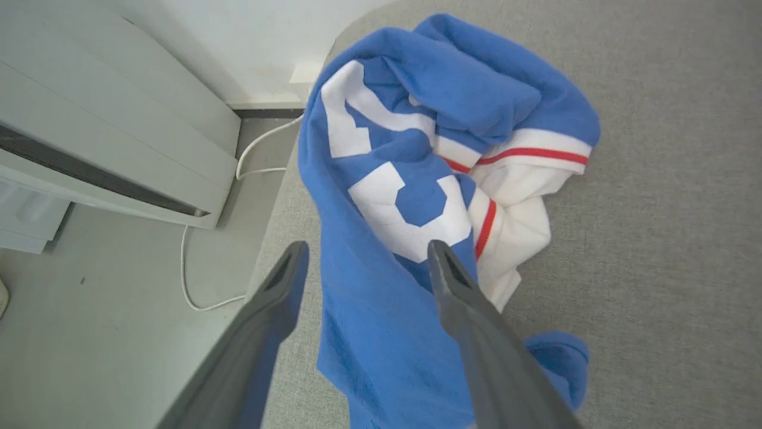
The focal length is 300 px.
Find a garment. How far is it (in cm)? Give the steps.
Position in the image: (450, 130)
Opposite edges: (336, 386), (491, 33)
Span in the image = √((491 - 336)² + (386 - 33)²) = 386 px
Actual span ≈ 22.9 cm
Depth = focal length · actual span / span in the image = 300 · 22.9 / 386 = 17.8 cm
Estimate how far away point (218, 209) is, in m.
0.770
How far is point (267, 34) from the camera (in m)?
0.617
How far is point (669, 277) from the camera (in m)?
0.155
